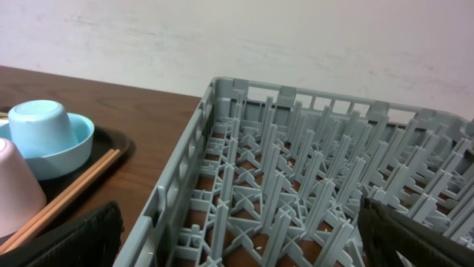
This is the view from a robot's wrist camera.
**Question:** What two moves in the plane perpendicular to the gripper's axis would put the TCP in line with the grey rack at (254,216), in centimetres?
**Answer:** 2.3cm right, 14.4cm down

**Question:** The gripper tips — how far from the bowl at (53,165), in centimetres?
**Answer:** 30.6cm

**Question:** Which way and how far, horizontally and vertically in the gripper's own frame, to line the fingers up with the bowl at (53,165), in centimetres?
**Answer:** 22.9cm left, 9.1cm down

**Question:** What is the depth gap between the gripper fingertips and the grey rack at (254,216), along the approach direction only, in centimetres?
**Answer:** 15.3cm

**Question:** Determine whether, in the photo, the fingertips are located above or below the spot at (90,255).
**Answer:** above

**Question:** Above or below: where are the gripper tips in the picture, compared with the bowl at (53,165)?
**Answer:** below

